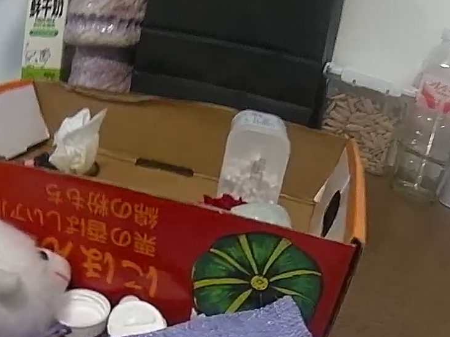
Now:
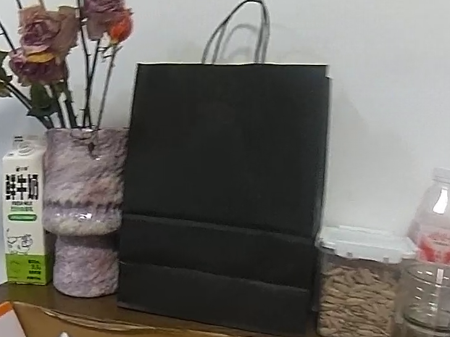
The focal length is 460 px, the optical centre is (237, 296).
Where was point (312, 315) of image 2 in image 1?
hidden
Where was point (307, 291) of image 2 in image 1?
[309, 110]
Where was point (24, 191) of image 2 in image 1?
[48, 9]
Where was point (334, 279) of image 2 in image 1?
[337, 104]
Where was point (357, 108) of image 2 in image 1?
out of view
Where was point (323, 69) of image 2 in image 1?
out of view
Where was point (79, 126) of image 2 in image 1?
out of view
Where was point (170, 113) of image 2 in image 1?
out of view
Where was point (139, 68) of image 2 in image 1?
out of view
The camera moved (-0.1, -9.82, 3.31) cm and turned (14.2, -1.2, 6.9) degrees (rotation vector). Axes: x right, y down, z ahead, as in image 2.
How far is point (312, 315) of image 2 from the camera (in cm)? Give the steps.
Same point in image 1: hidden, so can't triangulate
Estimated depth ~ 58.0 cm
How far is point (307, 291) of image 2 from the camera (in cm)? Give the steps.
Same point in image 1: (309, 110)
Lens distortion: too large to triangulate
Estimated depth ~ 54.6 cm
